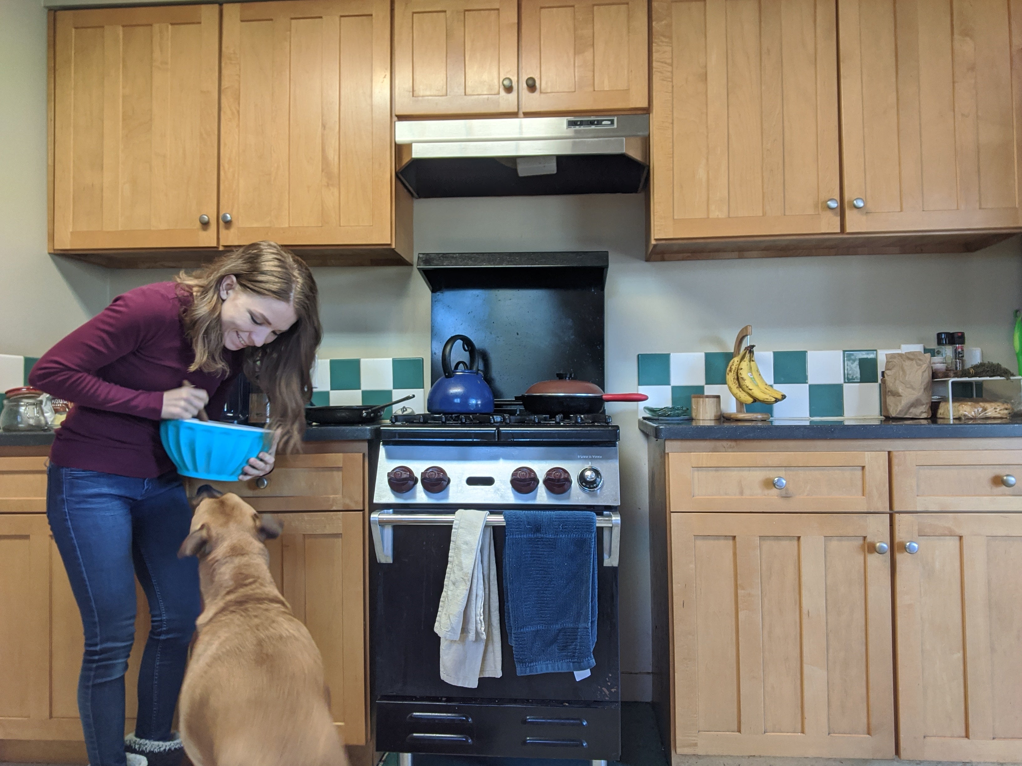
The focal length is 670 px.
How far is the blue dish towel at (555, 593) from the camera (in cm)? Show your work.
Endpoints: (549, 510), (548, 673)
Actual size ≈ 39.4 cm
Apparent size = √((549 − 548)² + (673 − 510)²) = 163 px
Distance = focal length × actual size ÷ apparent size = 670 × 39.4 ÷ 163 = 162.0 cm
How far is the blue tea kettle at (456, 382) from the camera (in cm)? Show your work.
Endpoints: (460, 334), (460, 413)
Actual size ≈ 23.3 cm
Apparent size = 413 − 334 = 79 px
Distance = focal length × actual size ÷ apparent size = 670 × 23.3 ÷ 79 = 197.6 cm
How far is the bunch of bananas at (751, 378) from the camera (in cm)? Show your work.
Endpoints: (743, 348), (777, 402)
Actual size ≈ 20.1 cm
Apparent size = √((777 − 743)² + (402 − 348)²) = 64 px
Distance = focal length × actual size ÷ apparent size = 670 × 20.1 ÷ 64 = 210.4 cm
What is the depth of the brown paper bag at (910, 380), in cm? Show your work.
Endpoints: (907, 352), (907, 418)
Actual size ≈ 20.8 cm
Apparent size = 418 − 352 = 66 px
Distance = focal length × actual size ÷ apparent size = 670 × 20.8 ÷ 66 = 211.2 cm
